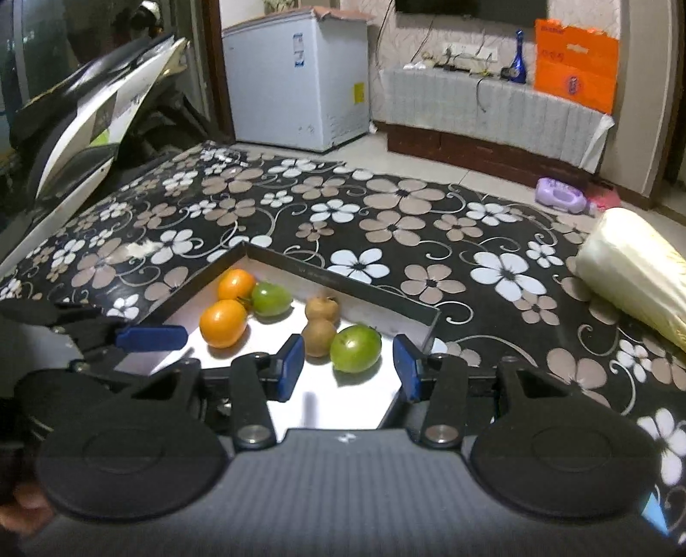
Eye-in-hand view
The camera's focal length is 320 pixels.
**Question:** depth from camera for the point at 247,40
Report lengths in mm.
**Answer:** 1515 mm

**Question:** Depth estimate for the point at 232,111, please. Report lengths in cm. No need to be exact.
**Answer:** 196 cm

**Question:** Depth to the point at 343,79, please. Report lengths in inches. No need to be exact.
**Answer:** 65 in

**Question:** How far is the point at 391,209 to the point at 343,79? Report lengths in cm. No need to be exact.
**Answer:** 168 cm

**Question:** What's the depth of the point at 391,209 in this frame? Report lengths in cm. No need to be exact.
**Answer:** 38 cm

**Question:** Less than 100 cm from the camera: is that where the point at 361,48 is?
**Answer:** nope

